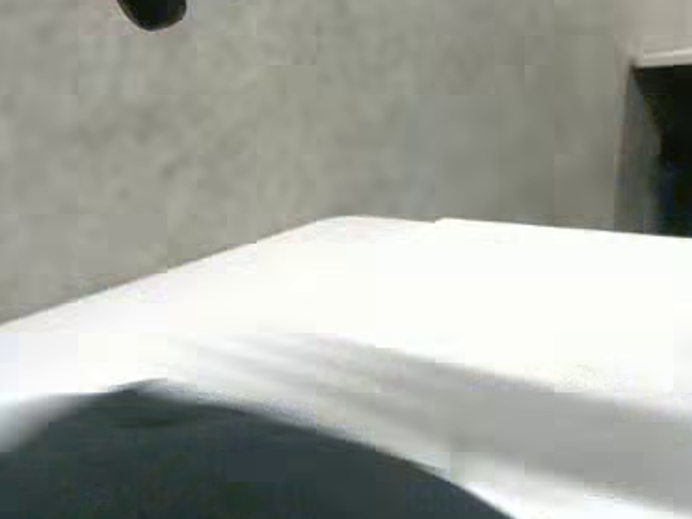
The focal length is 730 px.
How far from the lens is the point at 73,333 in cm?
65.1

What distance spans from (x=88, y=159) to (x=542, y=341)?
49.4 centimetres

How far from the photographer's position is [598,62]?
4.904ft

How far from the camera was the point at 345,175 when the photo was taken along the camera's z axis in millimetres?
1005

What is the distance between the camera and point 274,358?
529 mm

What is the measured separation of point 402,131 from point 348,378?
0.66 m

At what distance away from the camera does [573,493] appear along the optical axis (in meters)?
0.33

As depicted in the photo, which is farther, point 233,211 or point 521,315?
point 233,211

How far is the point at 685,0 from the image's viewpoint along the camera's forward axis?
1.82m

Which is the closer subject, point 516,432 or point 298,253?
point 516,432

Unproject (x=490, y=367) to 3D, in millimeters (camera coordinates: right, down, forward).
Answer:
(92, 68, 463)

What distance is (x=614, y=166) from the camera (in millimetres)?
1605

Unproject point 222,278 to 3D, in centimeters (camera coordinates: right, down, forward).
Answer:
(-12.2, 1.7, 76.2)

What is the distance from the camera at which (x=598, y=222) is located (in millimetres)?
1570

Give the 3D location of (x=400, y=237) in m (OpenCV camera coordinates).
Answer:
(0.063, -0.026, 0.823)

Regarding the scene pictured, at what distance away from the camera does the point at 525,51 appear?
1291mm

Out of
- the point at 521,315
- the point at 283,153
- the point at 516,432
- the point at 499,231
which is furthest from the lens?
the point at 283,153

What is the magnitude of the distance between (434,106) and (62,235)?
0.60 metres

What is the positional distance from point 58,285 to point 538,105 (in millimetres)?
931

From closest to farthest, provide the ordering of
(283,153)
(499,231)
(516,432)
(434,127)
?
(516,432) < (499,231) < (283,153) < (434,127)

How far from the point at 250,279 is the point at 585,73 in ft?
3.34

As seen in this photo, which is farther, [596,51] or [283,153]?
[596,51]

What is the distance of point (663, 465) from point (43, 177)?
0.61 meters
